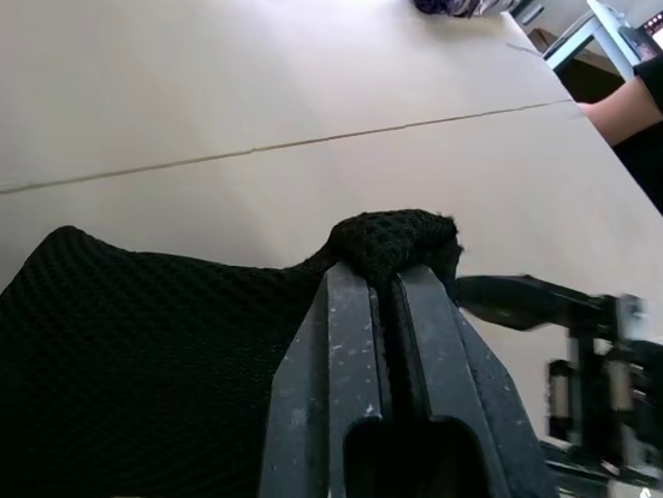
Query: Depth of point (226, 126) from the viewer?
1) 159 mm 2) 248 mm
Result: 2
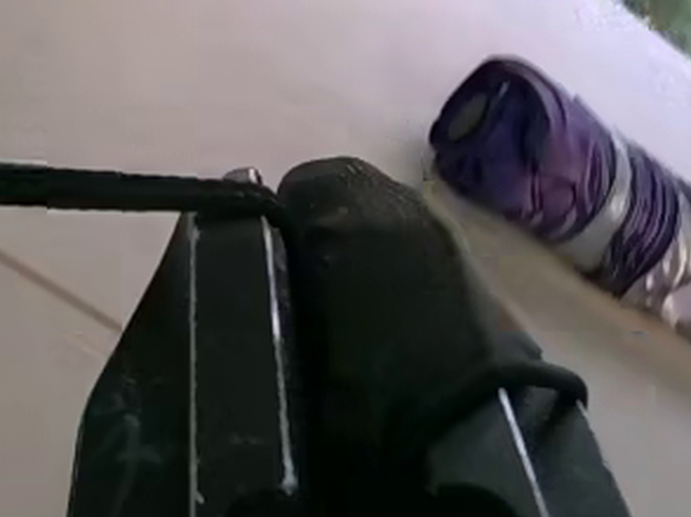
Query: Depth of point (555, 205) from the viewer?
1) 313 mm 2) 201 mm 3) 129 mm
Result: 1
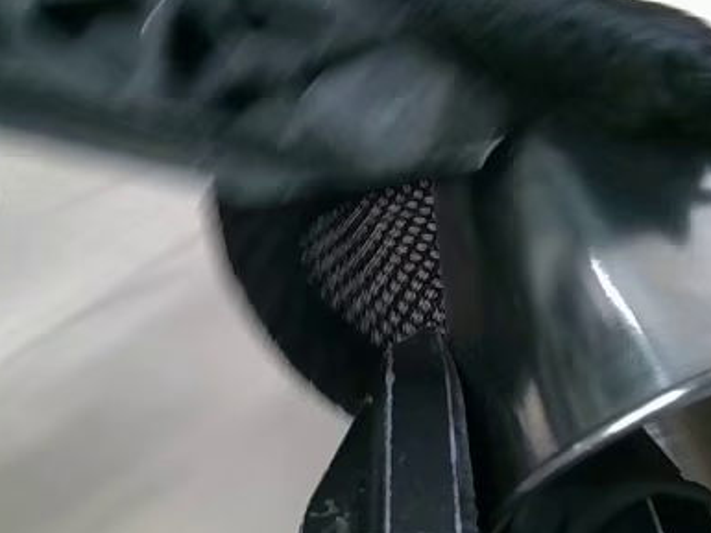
Query: Depth of point (242, 146) from the viewer?
1) 123 mm 2) 73 mm
Result: 2
